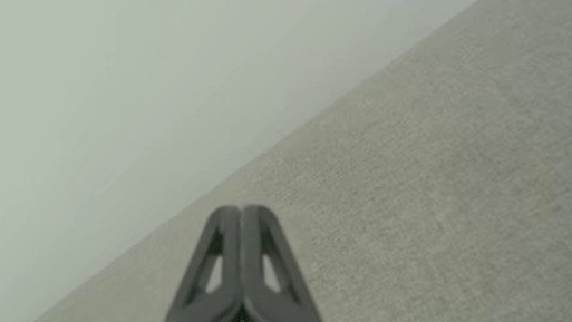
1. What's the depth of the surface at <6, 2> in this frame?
Close to 59.4 centimetres.
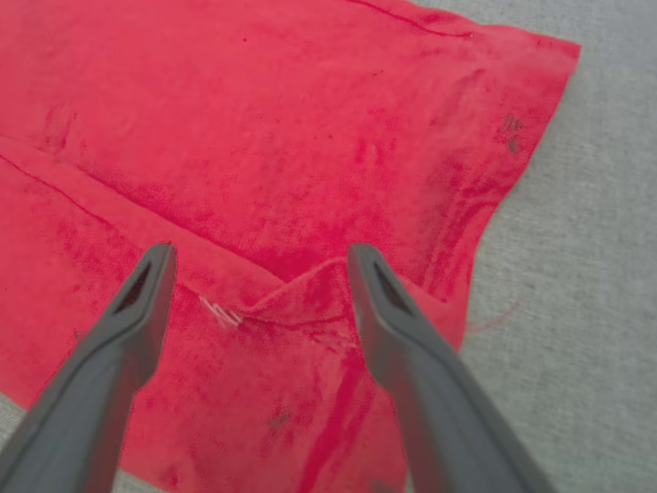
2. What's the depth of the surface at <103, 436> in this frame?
Close to 6.3 centimetres.
